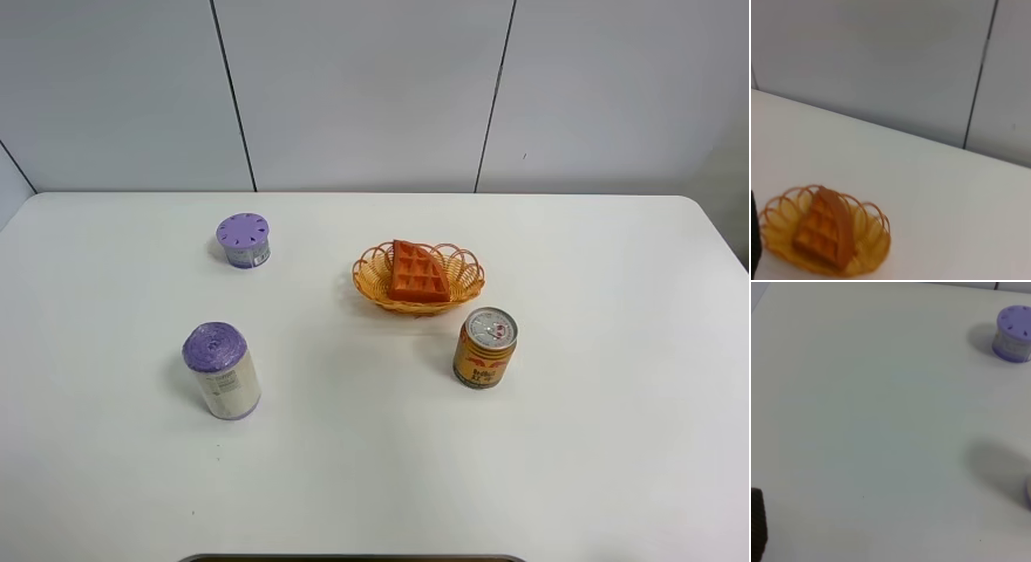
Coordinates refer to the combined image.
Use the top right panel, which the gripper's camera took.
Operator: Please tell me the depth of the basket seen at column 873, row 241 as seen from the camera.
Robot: 58.4 centimeters
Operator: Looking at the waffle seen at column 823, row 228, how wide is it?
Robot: 7.1 centimeters
